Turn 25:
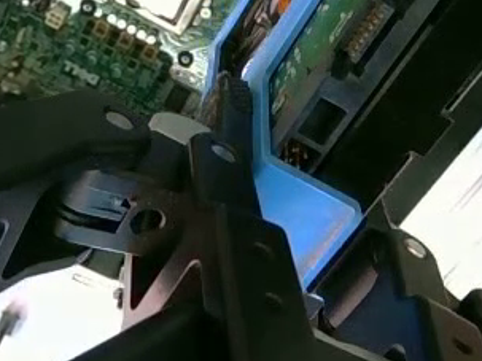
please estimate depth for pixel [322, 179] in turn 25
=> 0.14 meters.
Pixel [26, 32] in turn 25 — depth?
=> 0.44 meters.
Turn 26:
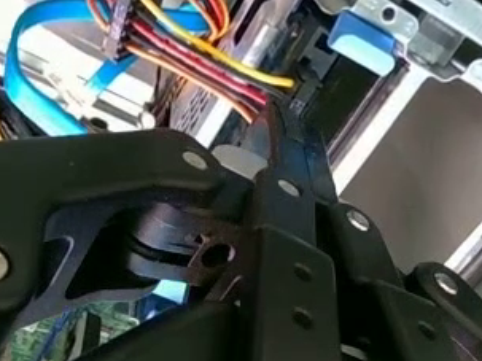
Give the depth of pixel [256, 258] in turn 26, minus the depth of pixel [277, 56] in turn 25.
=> -0.06 meters.
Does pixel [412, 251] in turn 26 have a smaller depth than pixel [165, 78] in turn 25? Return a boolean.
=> True
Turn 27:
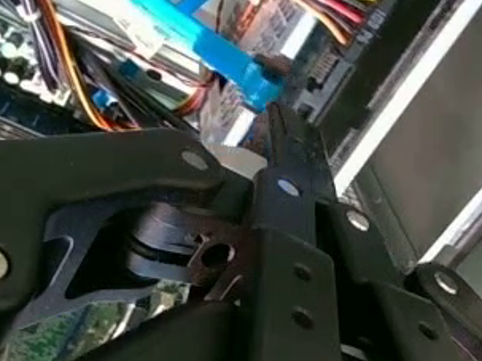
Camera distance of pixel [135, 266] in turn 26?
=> 0.11 meters.
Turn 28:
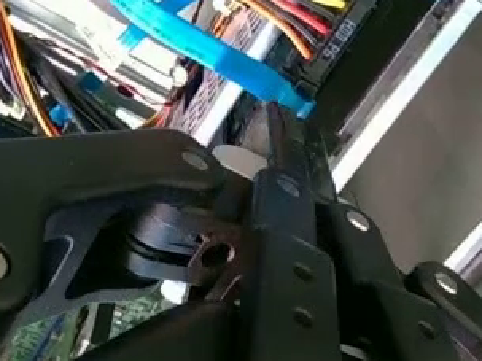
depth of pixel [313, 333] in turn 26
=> 0.08 meters.
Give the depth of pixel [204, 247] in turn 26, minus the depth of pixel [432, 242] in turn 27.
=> -0.15 meters.
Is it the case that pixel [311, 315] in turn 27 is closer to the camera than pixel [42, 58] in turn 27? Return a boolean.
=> True
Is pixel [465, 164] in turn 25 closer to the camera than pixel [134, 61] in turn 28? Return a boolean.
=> False
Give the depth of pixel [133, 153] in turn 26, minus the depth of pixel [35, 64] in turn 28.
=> -0.15 meters.
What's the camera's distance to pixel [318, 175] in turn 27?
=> 0.14 meters.
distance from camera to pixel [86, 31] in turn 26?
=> 0.31 meters.
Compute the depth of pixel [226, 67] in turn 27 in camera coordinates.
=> 0.16 meters.
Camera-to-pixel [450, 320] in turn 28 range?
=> 0.11 meters.
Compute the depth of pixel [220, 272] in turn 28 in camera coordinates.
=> 0.11 meters.
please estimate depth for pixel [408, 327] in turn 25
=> 0.10 meters.
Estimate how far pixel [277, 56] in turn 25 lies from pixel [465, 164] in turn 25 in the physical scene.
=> 0.38 meters.
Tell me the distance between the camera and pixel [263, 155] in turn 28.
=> 0.15 meters.
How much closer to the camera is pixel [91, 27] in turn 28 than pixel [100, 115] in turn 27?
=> 0.05 meters.
